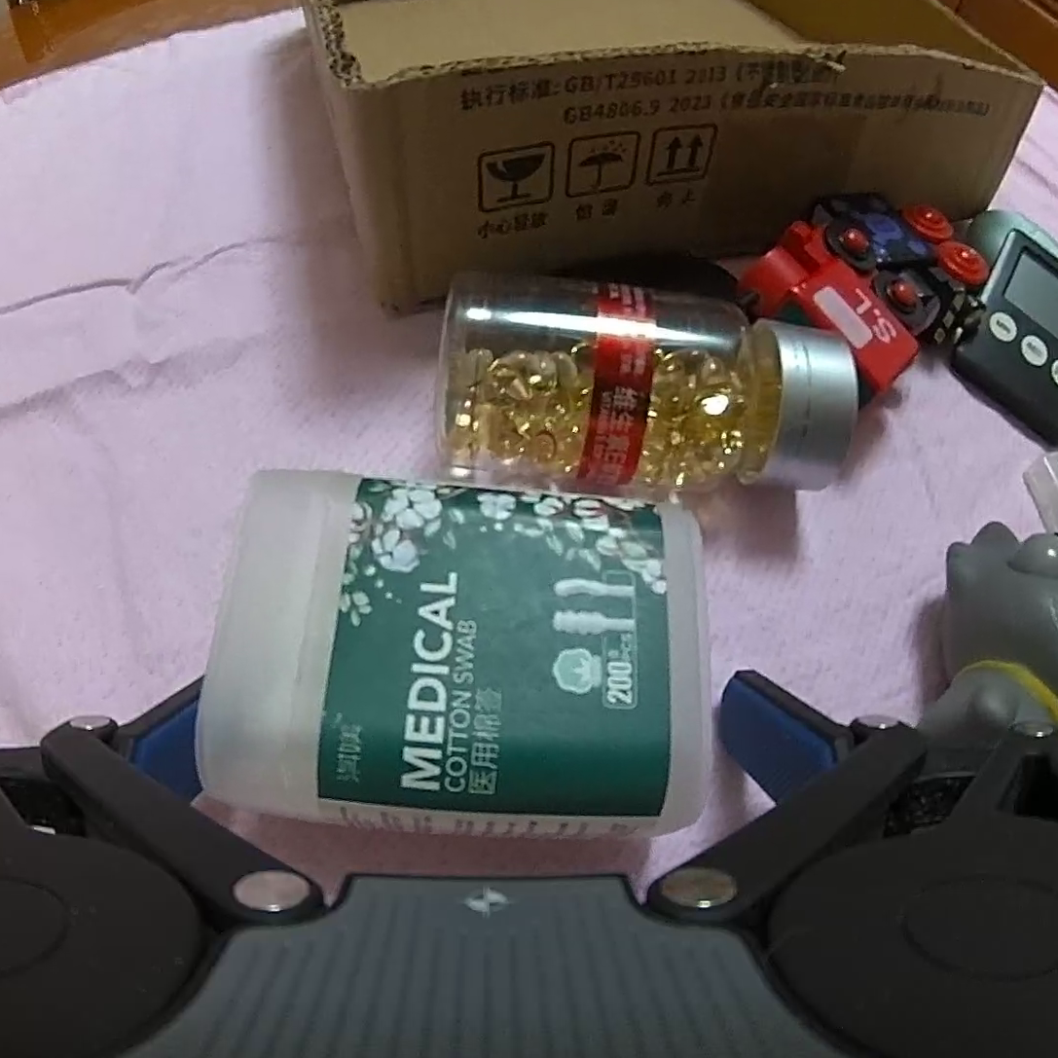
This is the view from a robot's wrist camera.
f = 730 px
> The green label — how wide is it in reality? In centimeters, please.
Around 5.3 centimeters
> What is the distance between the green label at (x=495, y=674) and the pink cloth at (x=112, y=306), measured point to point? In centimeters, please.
Around 18.1 centimeters
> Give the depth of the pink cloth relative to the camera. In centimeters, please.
Around 20.7 centimeters
